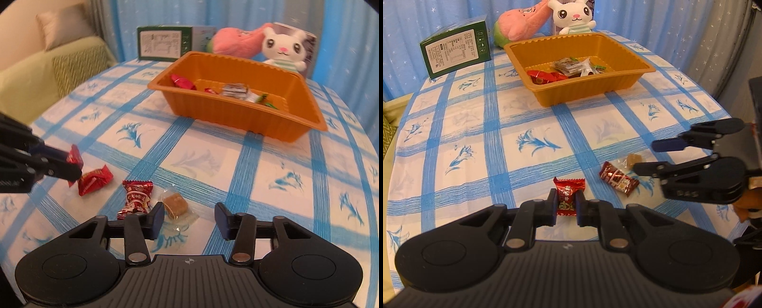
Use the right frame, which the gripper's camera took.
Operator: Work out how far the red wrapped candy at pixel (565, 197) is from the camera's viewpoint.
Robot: around 14.8 centimeters
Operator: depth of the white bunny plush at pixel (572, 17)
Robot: around 40.7 centimeters
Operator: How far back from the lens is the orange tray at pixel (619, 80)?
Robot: around 31.4 centimeters
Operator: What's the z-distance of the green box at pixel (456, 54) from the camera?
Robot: around 36.9 centimeters
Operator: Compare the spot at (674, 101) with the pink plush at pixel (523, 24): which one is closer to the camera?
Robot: the spot at (674, 101)
